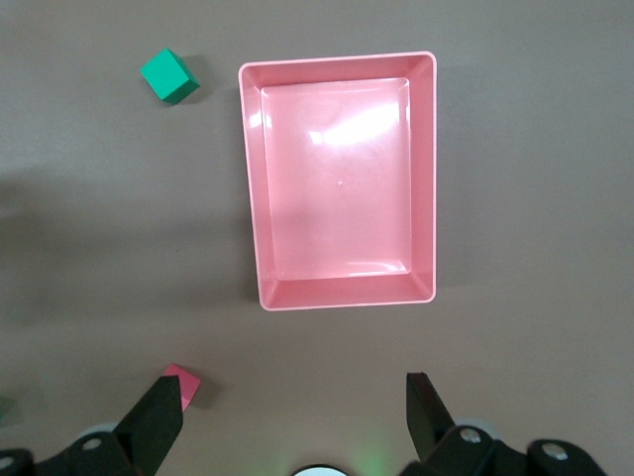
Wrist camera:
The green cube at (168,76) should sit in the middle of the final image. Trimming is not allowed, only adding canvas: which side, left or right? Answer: left
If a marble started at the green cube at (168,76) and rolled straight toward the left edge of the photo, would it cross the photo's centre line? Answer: no
